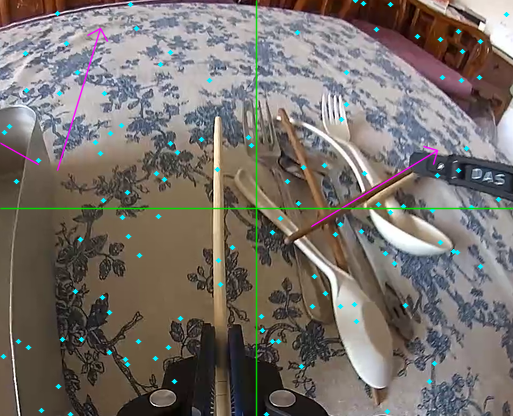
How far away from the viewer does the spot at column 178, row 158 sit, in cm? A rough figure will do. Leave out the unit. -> 22
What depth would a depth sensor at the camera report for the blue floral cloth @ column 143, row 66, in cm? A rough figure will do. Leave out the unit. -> 32
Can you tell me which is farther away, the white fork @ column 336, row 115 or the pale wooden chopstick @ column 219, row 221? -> white fork
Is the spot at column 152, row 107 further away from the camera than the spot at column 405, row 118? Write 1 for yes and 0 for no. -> 0
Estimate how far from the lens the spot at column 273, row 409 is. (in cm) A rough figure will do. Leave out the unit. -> 7
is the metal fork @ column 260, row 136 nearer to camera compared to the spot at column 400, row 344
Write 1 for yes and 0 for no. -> 0
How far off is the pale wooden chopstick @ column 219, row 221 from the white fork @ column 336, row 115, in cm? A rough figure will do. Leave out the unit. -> 20
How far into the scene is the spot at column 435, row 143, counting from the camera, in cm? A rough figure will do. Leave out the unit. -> 33
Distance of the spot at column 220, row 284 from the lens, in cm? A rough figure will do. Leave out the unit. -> 14
